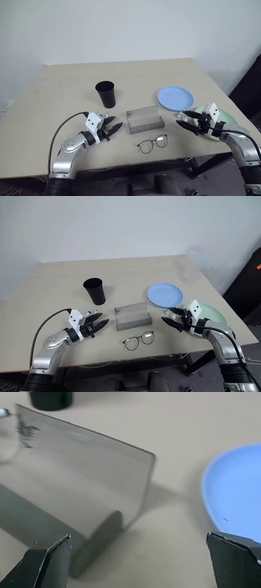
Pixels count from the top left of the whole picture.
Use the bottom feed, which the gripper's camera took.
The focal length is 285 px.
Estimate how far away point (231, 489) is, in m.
0.237
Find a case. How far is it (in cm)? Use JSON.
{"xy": [52, 477], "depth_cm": 25.1}
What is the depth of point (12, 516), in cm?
18.8
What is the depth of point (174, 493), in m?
0.243
